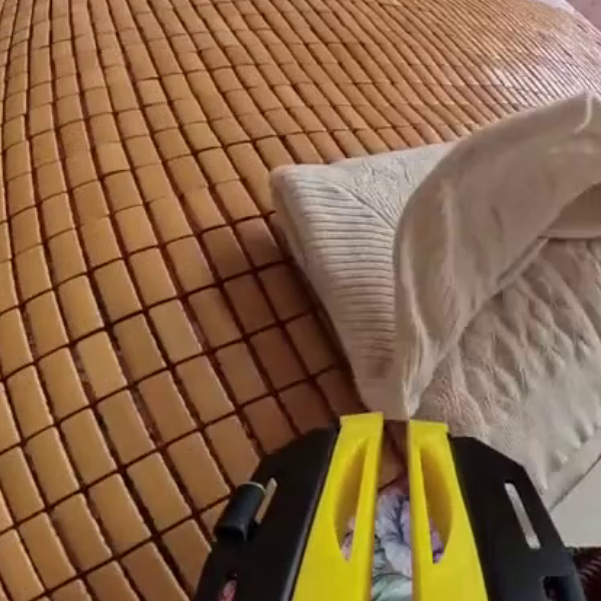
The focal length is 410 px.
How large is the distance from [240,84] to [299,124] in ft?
0.243

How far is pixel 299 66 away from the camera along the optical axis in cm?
40.3

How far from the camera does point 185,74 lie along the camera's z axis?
360 mm

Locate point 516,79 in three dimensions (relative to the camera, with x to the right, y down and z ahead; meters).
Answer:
(0.286, -0.347, 0.519)

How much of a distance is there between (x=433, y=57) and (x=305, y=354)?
45.0 cm

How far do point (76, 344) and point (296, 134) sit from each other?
229 millimetres

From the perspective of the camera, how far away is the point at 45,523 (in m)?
0.175

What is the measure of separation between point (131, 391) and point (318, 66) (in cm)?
36.1

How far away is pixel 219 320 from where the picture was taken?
0.245 meters

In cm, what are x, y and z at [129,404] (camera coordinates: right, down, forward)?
(-9.4, 5.0, 21.1)

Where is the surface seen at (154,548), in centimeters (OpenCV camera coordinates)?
(-8.0, 11.6, 17.6)

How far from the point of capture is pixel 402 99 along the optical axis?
1.347 ft

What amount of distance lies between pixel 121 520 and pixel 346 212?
0.668 ft

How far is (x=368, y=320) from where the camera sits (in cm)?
21.2

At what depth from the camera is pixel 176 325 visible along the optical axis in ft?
0.779

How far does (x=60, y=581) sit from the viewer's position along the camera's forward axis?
0.532 feet

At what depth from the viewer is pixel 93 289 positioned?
9.47 inches

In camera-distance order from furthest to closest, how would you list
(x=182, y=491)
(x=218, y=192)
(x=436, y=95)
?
(x=436, y=95) > (x=218, y=192) > (x=182, y=491)

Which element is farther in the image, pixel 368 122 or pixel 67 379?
pixel 368 122

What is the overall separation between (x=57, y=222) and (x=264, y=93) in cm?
20.7

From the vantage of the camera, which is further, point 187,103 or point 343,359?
point 187,103

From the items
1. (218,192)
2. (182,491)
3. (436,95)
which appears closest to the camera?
(182,491)
